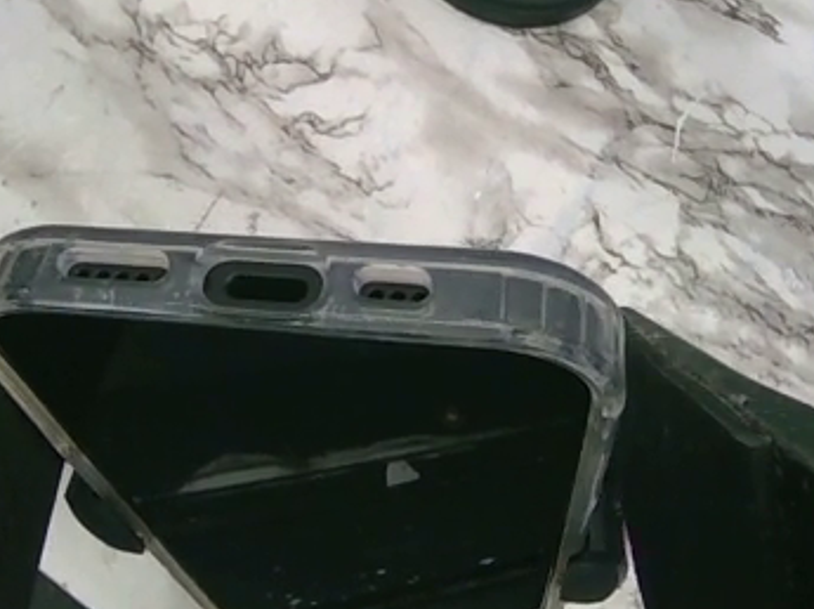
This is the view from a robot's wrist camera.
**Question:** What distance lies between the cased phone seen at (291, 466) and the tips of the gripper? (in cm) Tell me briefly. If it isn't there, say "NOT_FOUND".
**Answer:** From the fingertips, the distance to the cased phone seen at (291, 466) comes to 2.7 cm.

